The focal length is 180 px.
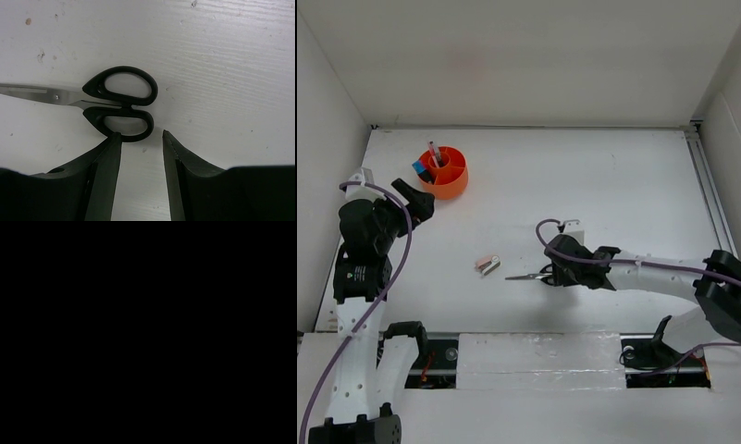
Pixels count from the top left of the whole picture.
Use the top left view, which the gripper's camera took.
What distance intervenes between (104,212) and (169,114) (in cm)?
9.1

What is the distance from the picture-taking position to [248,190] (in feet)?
0.102

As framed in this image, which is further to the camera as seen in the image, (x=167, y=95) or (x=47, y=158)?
(x=47, y=158)

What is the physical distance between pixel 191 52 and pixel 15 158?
204 millimetres

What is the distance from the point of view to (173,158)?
8.9cm

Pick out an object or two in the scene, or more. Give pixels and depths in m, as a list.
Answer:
- handles (141, 134): 0.160 m

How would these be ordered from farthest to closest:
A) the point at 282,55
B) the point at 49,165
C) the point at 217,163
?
the point at 49,165 > the point at 217,163 > the point at 282,55

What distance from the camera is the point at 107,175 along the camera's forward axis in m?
0.096

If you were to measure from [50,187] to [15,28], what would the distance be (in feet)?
0.515

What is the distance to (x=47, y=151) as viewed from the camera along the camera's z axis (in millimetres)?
182

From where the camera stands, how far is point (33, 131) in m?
0.176

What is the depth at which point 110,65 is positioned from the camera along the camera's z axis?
0.485ft

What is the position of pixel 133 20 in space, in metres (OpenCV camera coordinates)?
(-0.012, -0.069, 0.135)

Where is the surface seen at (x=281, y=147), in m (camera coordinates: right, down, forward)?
(0.113, 0.030, 0.154)

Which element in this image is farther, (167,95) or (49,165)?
(49,165)

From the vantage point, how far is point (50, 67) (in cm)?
15.4

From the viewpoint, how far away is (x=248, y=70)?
0.138 meters
